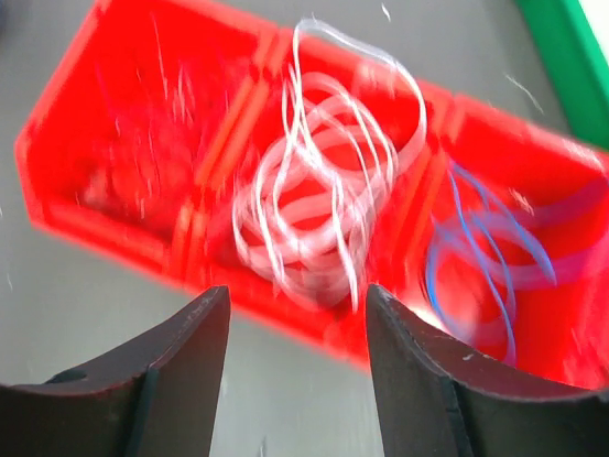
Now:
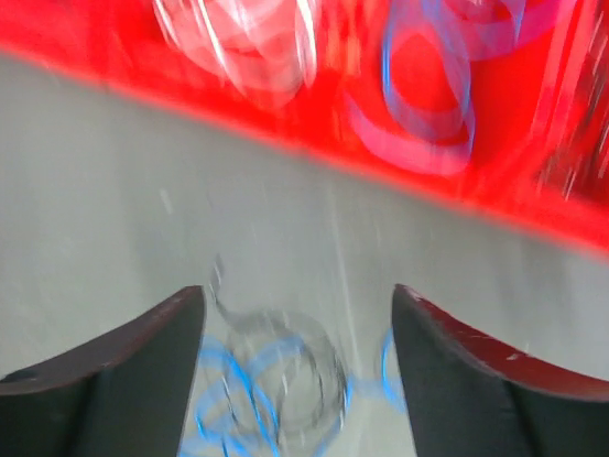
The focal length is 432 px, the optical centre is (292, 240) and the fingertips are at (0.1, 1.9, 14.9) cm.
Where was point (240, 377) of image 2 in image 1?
out of view
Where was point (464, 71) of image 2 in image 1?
[502, 293]
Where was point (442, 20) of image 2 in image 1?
[477, 253]
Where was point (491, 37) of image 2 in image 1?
[526, 275]
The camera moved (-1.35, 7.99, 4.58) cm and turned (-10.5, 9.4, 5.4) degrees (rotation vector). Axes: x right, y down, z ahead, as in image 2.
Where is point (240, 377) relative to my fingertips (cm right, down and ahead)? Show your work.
In image 1: out of view, so can't triangulate
Depth by eye ≈ 28.5 cm
Right of the camera = (x − centre x) × depth ÷ focal length = (240 − 292) × 28.5 ÷ 432 = -3.4 cm
Down from the camera = (y − centre y) × depth ÷ focal length = (377 − 240) × 28.5 ÷ 432 = 9.0 cm
Offset = (right, down, depth) − fingertips = (-3.4, 9.0, 28.5) − (0.1, 1.9, 14.9) = (-3.5, 7.1, 13.6) cm
If I closed now, would that point be between the fingertips? no
